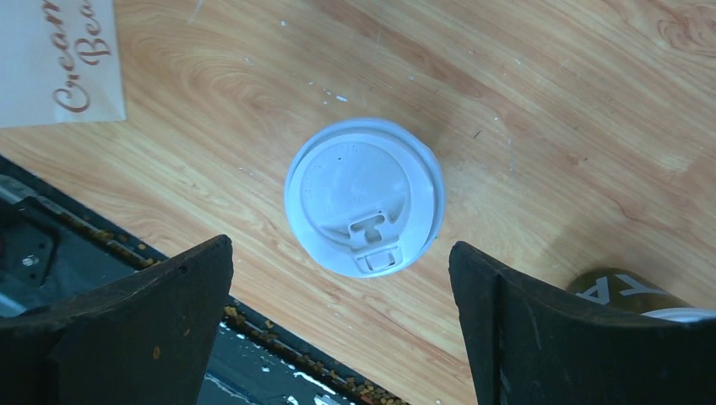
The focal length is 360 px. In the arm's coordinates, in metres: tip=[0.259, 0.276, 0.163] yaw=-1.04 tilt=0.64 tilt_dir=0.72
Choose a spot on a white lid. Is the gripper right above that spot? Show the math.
White lid: pixel (364, 194)
Going straight down, the gripper lands at: (356, 212)
Gap right in the picture ≈ 0.003 m
Gap up in the picture ≈ 0.010 m
Picture right, in the arm's axes = (cos(yaw), sin(yaw)) = (cos(-1.04), sin(-1.04)) = (0.506, -0.862)
Picture up, in the arm's axes = (-sin(yaw), cos(yaw)) = (0.862, 0.506)
Move = gap right · picture right + gap up · picture up = 0.003 · (0.506, -0.862) + 0.010 · (0.862, 0.506) = (0.010, 0.002) m
Target = tip + move = (0.259, 0.276) + (0.010, 0.002) = (0.269, 0.278) m
Distance to move = √(0.010² + 0.002²) = 0.010 m
Lined up (within 0.02 m)? 0.010 < 0.02, so yes
